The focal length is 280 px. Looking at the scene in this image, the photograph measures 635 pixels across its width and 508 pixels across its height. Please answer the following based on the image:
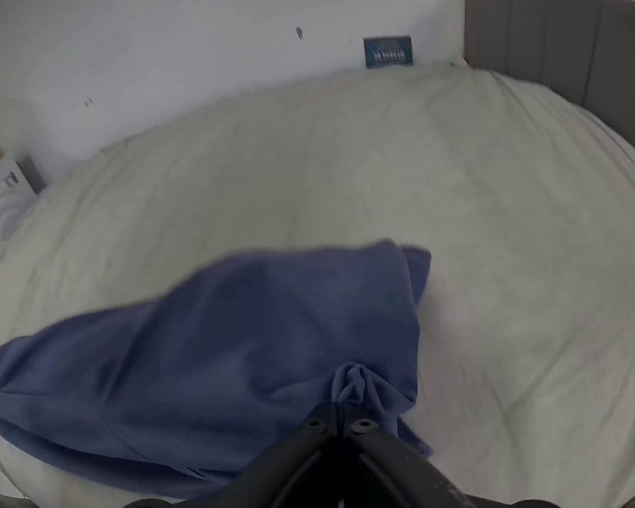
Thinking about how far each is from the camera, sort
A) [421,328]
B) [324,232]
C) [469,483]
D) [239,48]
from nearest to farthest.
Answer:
[469,483] → [421,328] → [324,232] → [239,48]

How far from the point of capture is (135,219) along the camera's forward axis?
35.4cm

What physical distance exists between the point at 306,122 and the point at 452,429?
0.464 m

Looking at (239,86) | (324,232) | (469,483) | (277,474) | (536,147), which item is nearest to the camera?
(277,474)

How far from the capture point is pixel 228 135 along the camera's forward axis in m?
0.492

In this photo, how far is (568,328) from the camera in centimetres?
13.0

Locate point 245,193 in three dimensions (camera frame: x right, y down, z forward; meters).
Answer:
(-0.085, -0.072, 0.319)

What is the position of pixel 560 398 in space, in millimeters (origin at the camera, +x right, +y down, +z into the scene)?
(144, 83, 106)

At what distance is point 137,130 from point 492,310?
4.622 ft

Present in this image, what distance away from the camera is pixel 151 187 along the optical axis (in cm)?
41.4

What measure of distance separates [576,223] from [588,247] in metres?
0.031

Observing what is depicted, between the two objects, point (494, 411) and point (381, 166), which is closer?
point (494, 411)

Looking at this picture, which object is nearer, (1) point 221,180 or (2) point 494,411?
(2) point 494,411

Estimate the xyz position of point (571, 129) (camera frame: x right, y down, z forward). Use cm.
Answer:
(38.1, -21.1, 28.3)

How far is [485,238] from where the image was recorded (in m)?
0.202

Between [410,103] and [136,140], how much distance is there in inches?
34.83

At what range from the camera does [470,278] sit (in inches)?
7.09

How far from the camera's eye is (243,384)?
127 mm

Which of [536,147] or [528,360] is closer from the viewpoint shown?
[528,360]

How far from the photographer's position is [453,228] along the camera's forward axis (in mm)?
217

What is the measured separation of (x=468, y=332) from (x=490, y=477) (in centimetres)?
9.2

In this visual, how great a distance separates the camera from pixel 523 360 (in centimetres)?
13.0

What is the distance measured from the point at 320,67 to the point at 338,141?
2.572 ft
